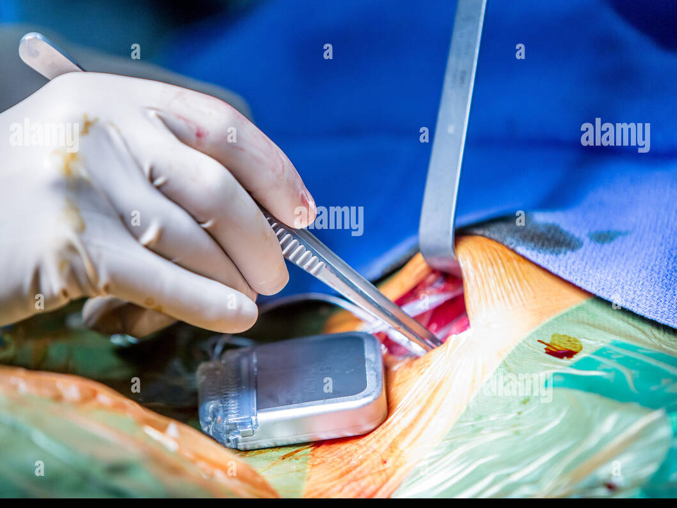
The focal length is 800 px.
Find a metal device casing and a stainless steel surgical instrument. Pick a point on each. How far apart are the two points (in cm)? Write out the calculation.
Metal device casing: pixel (294, 392), depth ≈ 23.6 cm
Stainless steel surgical instrument: pixel (286, 235), depth ≈ 24.7 cm
Gap across the image ≈ 4.7 cm
Depth gap = 24.7 − 23.6 = 1.1 cm
Straight-line distance = √(gap across the image² + depth gap²) = √(4.7² + 1.1²) = 4.8 cm
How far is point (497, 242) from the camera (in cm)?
28.2
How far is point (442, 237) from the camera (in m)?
0.279
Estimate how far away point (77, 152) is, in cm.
22.0
